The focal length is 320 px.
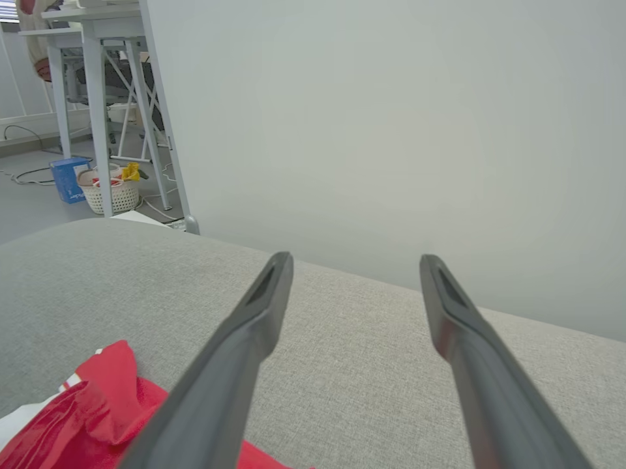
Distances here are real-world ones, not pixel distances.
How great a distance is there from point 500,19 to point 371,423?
503 millimetres

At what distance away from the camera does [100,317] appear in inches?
14.72

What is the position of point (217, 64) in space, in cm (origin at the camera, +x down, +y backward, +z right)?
(-34.6, -66.3, -19.2)

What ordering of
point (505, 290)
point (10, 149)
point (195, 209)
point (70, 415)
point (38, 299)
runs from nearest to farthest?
point (70, 415) < point (38, 299) < point (505, 290) < point (195, 209) < point (10, 149)

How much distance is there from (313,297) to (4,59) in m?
3.483

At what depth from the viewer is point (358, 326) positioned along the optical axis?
0.352 m

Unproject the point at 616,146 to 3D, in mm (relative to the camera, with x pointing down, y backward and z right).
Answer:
(-118, -381, 405)

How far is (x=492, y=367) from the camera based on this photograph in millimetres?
65

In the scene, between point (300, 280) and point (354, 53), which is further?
point (354, 53)

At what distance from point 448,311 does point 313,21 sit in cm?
58.2

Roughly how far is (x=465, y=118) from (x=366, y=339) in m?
0.361

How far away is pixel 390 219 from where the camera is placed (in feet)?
1.970

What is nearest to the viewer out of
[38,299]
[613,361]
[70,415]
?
[70,415]

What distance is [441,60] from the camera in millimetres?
452

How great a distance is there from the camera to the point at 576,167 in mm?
415

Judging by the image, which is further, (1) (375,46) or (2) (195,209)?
(2) (195,209)

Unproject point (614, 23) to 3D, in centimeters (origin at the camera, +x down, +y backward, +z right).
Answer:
(-25.6, -33.4, 36.1)

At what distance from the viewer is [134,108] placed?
2.493 m

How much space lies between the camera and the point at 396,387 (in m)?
0.278

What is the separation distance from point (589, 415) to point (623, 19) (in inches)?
17.42

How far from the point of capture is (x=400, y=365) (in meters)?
0.299

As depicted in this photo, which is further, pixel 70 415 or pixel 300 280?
pixel 300 280

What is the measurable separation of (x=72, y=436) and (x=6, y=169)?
305.5cm
